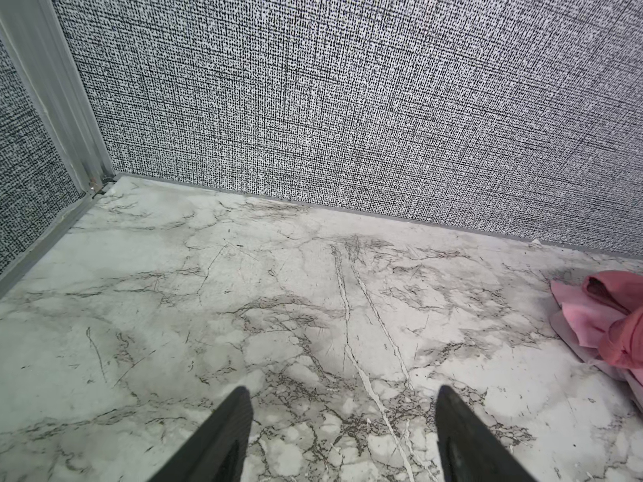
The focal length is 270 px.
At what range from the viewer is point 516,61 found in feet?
1.21

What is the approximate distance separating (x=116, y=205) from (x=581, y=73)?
0.68m

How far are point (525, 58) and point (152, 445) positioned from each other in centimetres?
59.2

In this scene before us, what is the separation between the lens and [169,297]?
308 millimetres

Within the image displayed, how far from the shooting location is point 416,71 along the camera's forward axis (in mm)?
380

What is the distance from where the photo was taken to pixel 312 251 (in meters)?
0.39

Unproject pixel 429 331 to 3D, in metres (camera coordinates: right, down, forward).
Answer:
(0.137, 0.108, 0.331)

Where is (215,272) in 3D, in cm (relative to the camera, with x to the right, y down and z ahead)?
(-12.9, 3.7, 34.0)

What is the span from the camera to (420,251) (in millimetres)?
434

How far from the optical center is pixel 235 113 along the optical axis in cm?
42.0

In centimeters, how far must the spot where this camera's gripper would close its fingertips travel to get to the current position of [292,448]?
18.0

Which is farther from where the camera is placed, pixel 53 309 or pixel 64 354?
pixel 53 309

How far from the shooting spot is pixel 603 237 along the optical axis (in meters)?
0.55

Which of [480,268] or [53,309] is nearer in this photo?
[53,309]

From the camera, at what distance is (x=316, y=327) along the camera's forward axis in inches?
12.22

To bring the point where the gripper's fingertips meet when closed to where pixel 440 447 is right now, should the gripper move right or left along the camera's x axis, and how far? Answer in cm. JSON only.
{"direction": "right", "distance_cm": 3.3}

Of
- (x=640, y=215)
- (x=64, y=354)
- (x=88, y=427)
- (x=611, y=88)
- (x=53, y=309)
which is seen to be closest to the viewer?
(x=88, y=427)

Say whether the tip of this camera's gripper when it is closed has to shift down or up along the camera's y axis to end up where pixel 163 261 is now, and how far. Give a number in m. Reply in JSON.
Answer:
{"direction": "up", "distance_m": 0.029}

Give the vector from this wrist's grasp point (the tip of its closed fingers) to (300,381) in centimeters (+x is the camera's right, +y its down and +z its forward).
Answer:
(-2.5, 7.9, 17.4)

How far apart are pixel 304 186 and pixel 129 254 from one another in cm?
27.3

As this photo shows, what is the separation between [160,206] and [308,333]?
0.906ft

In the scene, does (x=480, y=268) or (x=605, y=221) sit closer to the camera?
(x=480, y=268)

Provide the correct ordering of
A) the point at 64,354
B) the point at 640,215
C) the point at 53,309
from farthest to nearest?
the point at 640,215, the point at 53,309, the point at 64,354

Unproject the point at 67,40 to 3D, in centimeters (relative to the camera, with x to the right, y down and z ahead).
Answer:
(-31.8, -23.6, 36.7)

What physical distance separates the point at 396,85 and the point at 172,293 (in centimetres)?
39.3

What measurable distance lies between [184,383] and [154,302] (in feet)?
0.31

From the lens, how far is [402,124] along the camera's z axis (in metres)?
0.43
